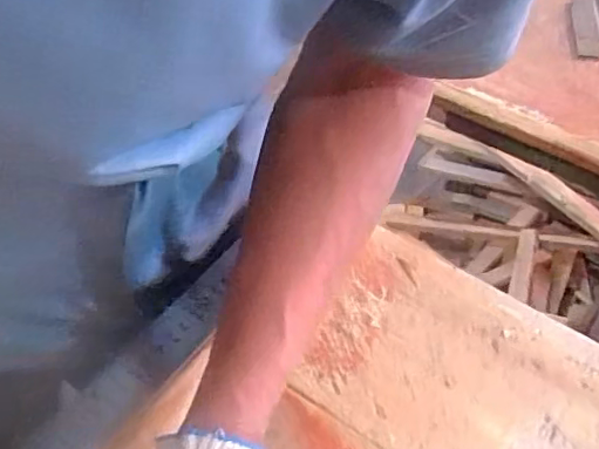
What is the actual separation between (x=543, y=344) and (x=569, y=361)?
0.02 meters

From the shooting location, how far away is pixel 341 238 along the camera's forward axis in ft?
1.17

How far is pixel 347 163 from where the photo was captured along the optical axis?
357 millimetres

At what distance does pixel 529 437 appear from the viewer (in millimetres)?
406

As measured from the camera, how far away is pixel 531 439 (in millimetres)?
405

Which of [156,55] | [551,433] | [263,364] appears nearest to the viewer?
[156,55]

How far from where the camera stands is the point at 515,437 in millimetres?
405

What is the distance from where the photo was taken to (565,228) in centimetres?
150.9

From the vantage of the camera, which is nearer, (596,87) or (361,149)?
(361,149)

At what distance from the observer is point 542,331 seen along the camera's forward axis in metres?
0.46

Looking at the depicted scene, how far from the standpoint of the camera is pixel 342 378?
439mm

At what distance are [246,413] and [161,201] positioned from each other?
0.13 meters

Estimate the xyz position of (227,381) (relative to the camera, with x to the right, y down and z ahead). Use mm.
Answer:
(-34, 77, 333)

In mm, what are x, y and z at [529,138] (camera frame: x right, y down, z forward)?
(205, -76, 577)

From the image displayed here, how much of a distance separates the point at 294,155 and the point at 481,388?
0.20 metres

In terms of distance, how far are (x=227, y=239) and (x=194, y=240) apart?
1.08 inches

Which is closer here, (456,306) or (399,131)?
(399,131)

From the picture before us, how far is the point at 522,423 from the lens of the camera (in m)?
0.41

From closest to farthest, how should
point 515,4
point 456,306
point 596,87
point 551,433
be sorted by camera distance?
point 515,4
point 551,433
point 456,306
point 596,87

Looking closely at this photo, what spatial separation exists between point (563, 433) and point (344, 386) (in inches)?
5.45

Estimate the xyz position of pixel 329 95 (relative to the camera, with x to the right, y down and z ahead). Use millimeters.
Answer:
(17, -71, 361)

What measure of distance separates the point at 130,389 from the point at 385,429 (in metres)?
0.15
